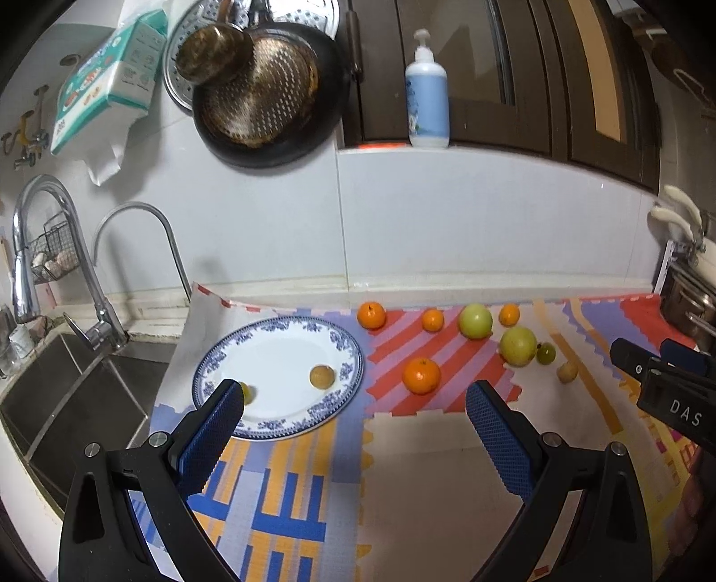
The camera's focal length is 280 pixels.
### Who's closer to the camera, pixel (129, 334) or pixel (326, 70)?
pixel (326, 70)

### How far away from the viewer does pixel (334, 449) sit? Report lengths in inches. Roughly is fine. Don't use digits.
nine inches

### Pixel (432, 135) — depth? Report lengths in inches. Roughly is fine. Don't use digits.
twelve inches

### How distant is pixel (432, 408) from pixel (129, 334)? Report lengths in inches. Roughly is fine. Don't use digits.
twenty-three inches

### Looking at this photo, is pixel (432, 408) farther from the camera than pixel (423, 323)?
no

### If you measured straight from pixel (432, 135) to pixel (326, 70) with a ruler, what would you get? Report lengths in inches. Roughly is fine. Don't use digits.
seven inches

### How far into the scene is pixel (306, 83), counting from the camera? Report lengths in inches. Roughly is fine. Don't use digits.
ten inches

